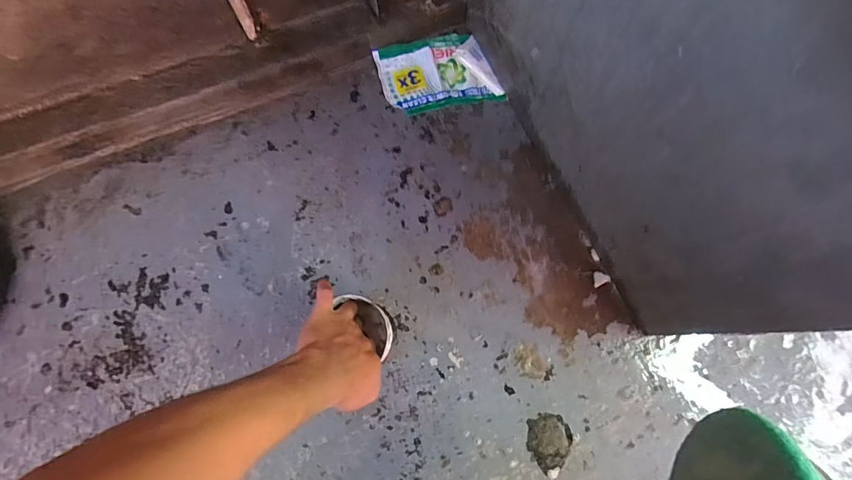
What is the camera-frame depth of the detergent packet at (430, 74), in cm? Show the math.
Edges: (381, 85), (489, 64)
Real size across the line of sight: about 16.6 cm
Size in the image = sqrt((489 - 381)^2 + (85 - 64)^2) = 110 px
Focal length: about 430 px
Distance = focal length * real size / size in the image = 430 * 16.6 / 110 = 64.9 cm
